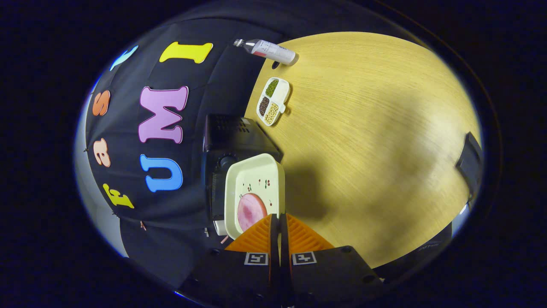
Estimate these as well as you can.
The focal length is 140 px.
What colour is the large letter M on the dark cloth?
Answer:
The letter M is pinkish purple.
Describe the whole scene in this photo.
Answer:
A fisheye view shows a light wooden surface beside dark cloth decorated with large colourful letters. A small bottle and a divided dish of small food-like pieces sit near the edge of the wood, and a pale tray holding a round pink item is beside a black box-like object. An orange-fingered gripper reaches in from the bottom.
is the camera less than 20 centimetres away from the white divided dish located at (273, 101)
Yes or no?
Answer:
No.
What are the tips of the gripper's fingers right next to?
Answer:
A pale rectangular tray
